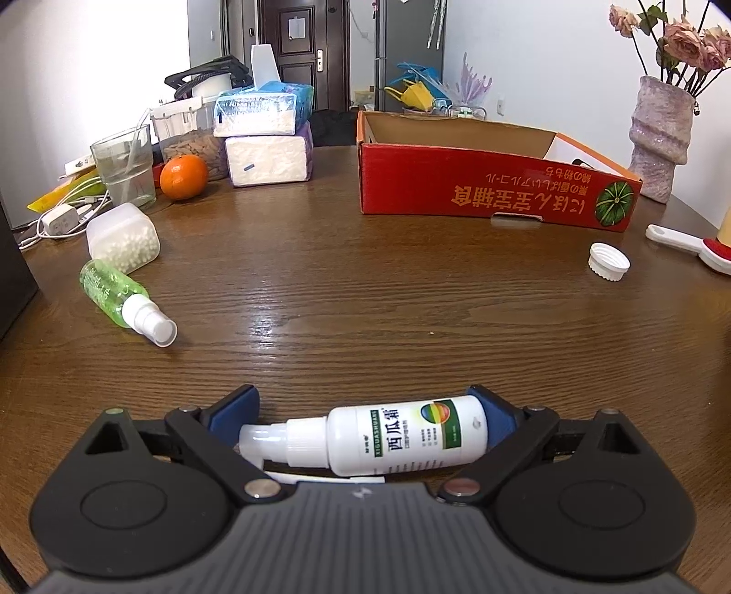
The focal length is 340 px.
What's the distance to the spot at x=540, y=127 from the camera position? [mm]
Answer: 1223
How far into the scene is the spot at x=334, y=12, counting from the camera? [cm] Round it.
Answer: 314
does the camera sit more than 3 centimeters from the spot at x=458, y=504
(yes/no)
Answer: yes
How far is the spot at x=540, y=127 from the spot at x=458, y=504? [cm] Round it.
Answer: 162
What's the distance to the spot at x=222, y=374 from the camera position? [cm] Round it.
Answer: 17
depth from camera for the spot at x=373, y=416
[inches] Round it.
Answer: 5
